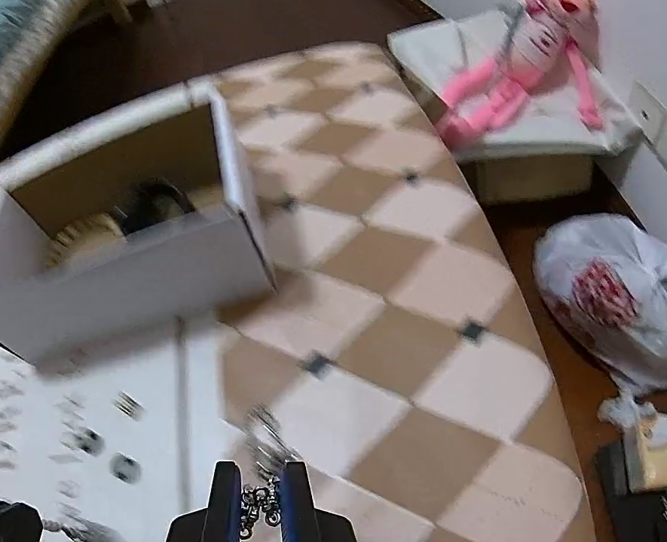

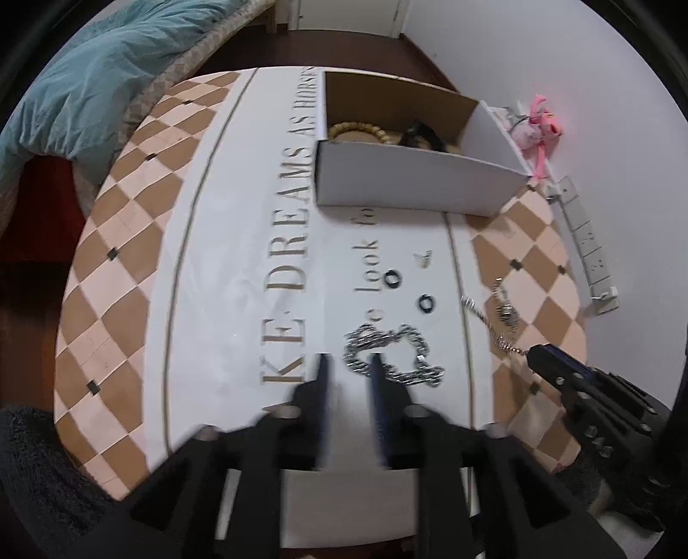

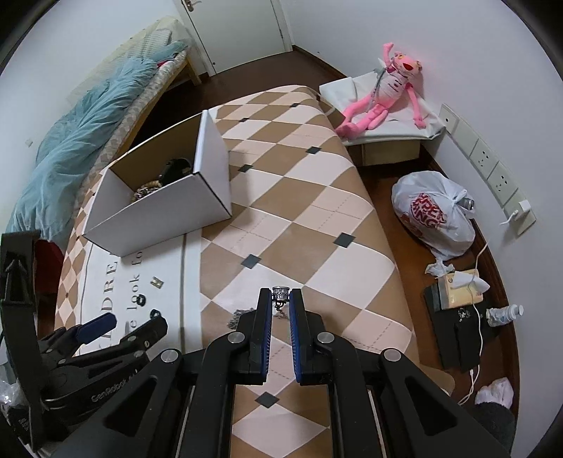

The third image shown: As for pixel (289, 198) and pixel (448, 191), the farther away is pixel (448, 191).
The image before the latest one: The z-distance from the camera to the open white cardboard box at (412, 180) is 18.5 centimetres.
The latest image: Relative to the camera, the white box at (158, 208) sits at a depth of 18.1 centimetres.
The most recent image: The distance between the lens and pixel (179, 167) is 25.6 centimetres.
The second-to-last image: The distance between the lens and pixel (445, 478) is 5.0 centimetres.
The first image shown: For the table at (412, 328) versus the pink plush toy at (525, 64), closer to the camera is the table.
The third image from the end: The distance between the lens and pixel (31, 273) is 29.0 centimetres.
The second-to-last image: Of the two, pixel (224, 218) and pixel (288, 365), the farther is pixel (224, 218).
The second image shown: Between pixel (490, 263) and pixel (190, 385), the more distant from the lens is pixel (490, 263).
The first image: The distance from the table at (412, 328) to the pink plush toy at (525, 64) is 70.5 centimetres.
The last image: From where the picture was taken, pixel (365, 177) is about 72.9 centimetres away.
